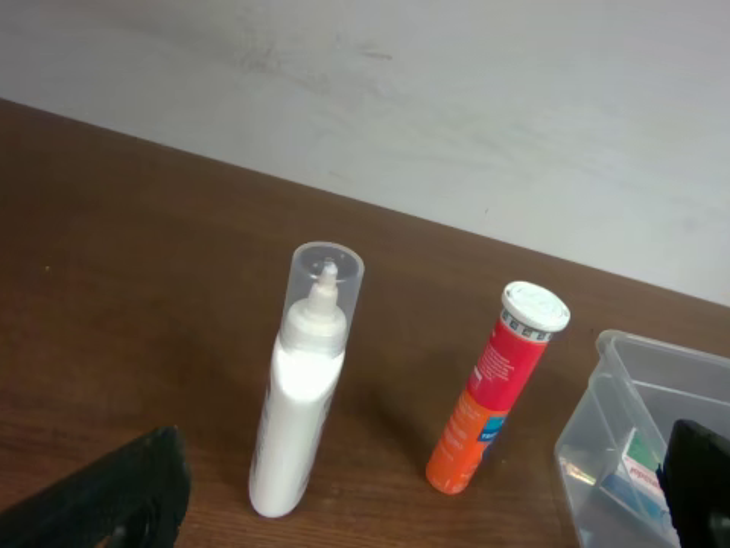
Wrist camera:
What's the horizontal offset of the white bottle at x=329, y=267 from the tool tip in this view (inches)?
Left by 1.6 in.

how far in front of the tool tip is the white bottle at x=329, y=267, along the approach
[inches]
4.4 in.

